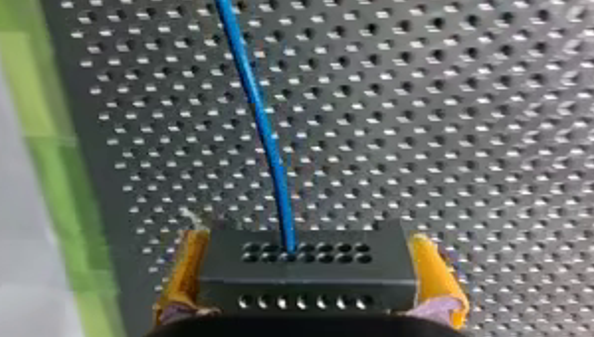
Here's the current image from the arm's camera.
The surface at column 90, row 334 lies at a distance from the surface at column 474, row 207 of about 36.1 centimeters.
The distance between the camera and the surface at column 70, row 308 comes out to 53.5 centimeters.
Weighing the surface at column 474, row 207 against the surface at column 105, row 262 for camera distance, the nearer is the surface at column 474, row 207.
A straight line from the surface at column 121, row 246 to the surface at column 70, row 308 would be 9.7 centimeters long.
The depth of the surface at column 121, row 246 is 48.7 centimeters.
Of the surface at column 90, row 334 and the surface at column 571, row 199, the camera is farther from the surface at column 90, row 334.
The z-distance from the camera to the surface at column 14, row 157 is 45.7 centimeters.
